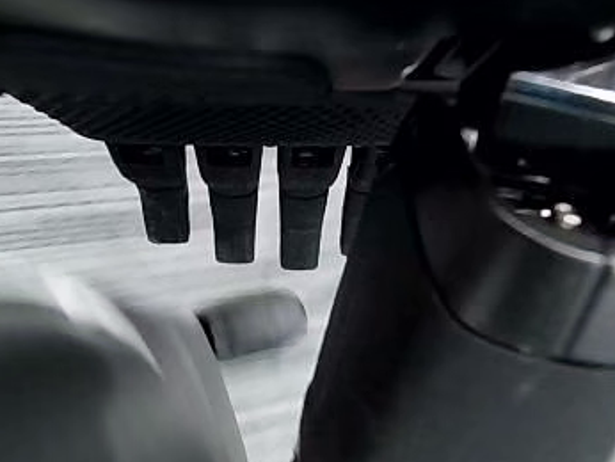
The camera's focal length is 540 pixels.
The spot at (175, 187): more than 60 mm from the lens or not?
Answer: Yes
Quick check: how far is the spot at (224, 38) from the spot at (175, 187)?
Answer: My estimate is 87 mm.
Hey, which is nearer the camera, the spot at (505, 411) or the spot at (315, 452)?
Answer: It's the spot at (505, 411).
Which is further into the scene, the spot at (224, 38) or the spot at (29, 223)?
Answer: Probably the spot at (29, 223).
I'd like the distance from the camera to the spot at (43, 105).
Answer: 78 mm or so.
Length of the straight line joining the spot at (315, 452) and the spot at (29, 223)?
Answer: About 536 mm, straight-line.
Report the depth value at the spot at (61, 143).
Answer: That's 553 mm.
